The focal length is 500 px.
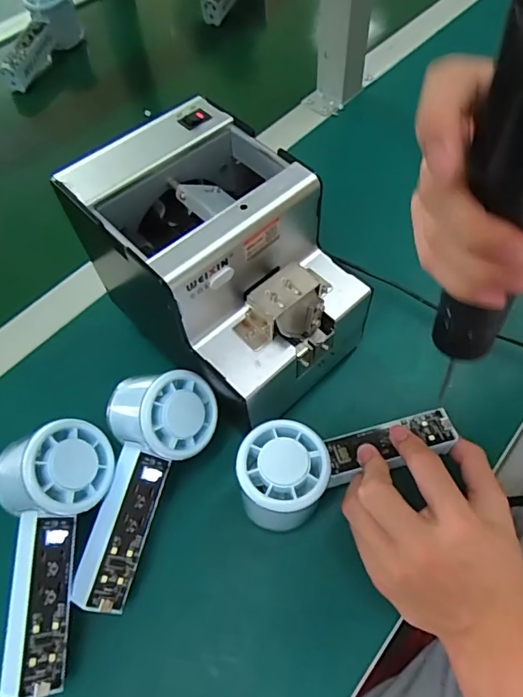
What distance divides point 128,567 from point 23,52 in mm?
618

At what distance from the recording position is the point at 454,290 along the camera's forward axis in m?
0.22

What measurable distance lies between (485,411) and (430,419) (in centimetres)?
8.3

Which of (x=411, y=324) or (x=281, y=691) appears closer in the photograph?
(x=281, y=691)

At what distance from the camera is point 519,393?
39.6cm

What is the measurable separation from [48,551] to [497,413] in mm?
339

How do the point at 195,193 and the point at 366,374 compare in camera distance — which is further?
the point at 366,374

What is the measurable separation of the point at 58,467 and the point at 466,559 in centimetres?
24.6

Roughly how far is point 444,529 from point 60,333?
0.34 meters

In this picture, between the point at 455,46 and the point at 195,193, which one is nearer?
the point at 195,193

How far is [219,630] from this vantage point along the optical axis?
31.8cm

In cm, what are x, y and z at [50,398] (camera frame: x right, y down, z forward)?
(-17.8, 4.2, 43.1)

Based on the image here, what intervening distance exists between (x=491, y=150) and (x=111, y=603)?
1.025 ft

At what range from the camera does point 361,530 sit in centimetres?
29.2

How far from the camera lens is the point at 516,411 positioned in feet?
1.29

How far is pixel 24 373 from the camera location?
42.9 cm

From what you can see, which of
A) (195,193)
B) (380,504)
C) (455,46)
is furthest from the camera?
(455,46)

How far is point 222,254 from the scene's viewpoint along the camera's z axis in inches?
11.48

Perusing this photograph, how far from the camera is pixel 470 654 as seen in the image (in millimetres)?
291

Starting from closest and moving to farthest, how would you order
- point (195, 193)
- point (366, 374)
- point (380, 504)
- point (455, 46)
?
point (380, 504), point (195, 193), point (366, 374), point (455, 46)

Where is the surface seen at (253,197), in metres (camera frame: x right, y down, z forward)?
(-0.004, -0.094, 0.306)

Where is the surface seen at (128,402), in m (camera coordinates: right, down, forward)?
(-0.095, 0.039, 0.364)

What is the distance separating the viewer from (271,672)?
0.30m
